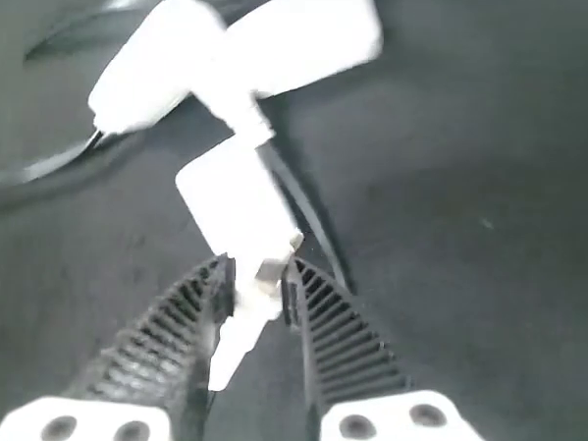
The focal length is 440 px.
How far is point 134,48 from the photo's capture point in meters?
0.156

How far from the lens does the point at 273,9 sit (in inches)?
6.32

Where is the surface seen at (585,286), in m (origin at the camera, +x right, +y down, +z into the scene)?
(0.101, 0.023, 0.158)

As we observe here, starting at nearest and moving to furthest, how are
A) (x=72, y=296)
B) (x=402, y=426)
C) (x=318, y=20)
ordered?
(x=402, y=426)
(x=318, y=20)
(x=72, y=296)

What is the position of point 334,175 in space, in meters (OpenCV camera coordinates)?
(0.016, -0.018, 0.176)

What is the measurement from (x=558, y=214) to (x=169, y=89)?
14.6cm

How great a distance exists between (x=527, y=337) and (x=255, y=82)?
0.444 feet

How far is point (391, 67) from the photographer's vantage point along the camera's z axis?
0.171 metres

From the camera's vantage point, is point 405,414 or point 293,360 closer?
point 405,414

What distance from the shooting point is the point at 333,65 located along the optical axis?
0.168 metres

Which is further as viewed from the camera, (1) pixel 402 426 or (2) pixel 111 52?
(2) pixel 111 52

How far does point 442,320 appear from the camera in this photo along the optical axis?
16.8 cm

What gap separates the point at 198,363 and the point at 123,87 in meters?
0.113

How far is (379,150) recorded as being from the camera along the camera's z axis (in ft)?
0.565

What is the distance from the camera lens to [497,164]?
0.163 meters

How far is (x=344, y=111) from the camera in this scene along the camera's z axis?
17.5cm

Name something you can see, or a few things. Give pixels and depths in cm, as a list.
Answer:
- white two-prong plug [232, 205]: 16.6 cm
- white socket block [314, 30]: 15.7 cm

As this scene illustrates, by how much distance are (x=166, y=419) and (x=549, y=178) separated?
0.148 m
